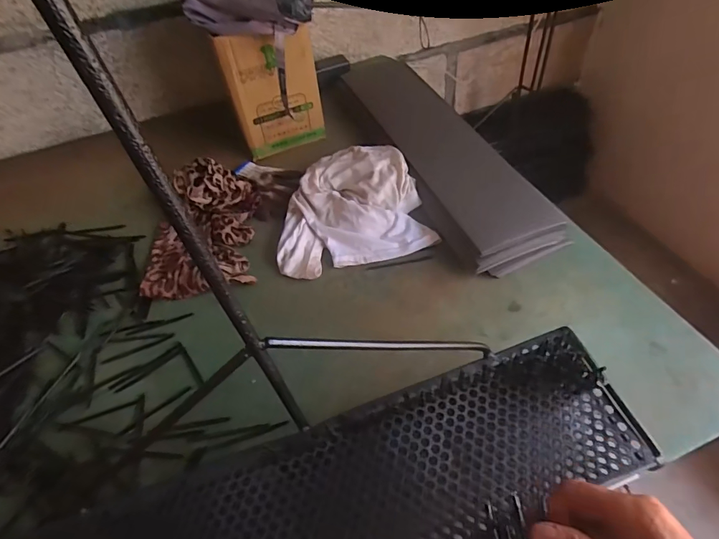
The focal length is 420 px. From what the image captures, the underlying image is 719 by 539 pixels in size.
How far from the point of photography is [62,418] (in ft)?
1.73

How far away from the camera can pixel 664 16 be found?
4.242 feet

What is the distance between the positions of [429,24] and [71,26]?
46.96 inches

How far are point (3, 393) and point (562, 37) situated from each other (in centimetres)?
158.8

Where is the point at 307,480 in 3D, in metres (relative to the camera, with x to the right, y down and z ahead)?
(-0.049, 0.200, 0.400)

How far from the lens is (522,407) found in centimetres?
42.2

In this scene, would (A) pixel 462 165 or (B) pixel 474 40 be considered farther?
(B) pixel 474 40

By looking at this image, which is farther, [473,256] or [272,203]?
[272,203]

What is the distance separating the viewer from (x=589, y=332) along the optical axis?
0.56 meters

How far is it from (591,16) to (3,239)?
1581 mm

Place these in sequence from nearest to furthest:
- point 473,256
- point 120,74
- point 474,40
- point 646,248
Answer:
point 473,256 → point 120,74 → point 474,40 → point 646,248

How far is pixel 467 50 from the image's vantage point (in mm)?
1229

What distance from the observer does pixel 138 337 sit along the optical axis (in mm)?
606

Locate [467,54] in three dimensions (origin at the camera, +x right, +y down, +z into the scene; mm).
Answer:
(314, -630, 1233)

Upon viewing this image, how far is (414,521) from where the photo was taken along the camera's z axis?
365 mm

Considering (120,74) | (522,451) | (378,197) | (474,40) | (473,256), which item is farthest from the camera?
(474,40)

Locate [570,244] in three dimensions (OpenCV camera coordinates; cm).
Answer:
(32.4, -3.8, 64.7)

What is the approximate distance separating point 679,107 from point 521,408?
4.745 feet

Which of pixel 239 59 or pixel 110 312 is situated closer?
pixel 110 312

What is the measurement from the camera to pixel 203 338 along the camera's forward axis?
59.0 centimetres

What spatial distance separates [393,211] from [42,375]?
0.55m

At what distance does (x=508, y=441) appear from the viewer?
403 millimetres

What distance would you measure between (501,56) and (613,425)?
1.19m
